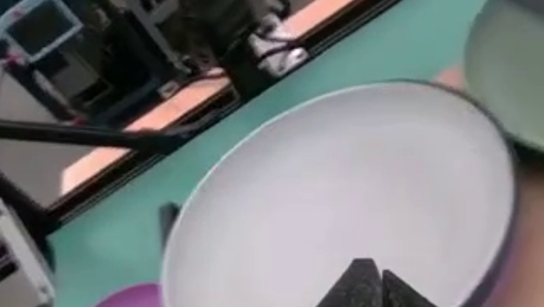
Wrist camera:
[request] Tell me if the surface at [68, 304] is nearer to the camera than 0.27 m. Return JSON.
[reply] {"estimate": false}
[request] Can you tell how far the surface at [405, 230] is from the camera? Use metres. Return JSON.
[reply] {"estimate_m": 0.274}
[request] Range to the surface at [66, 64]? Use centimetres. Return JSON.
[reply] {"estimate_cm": 262.6}
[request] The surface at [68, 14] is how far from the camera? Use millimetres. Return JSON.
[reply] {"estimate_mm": 2371}
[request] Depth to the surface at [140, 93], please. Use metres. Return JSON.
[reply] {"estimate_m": 2.785}
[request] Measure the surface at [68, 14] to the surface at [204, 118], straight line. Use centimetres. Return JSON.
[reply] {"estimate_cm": 185.5}
